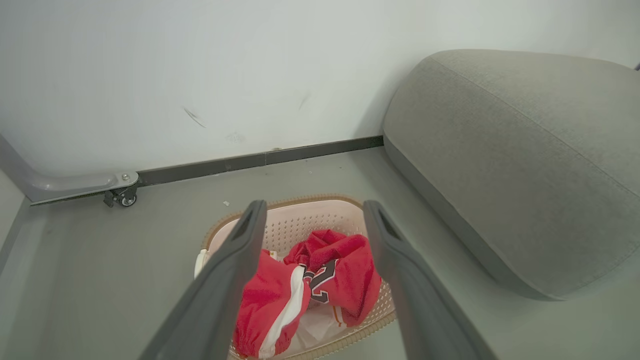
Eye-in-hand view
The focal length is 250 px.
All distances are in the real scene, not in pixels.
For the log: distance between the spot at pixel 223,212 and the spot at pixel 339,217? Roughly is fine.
Best guess: 12 in.
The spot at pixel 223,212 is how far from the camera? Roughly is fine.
About 23 in from the camera.
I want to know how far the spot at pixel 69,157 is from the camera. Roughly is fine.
The depth is 19 in.
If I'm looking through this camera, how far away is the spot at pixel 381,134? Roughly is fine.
The camera is 33 in from the spot at pixel 381,134.
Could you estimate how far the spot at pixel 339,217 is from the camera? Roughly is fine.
It's about 20 in away.
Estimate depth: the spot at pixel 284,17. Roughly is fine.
Maybe 18 in.
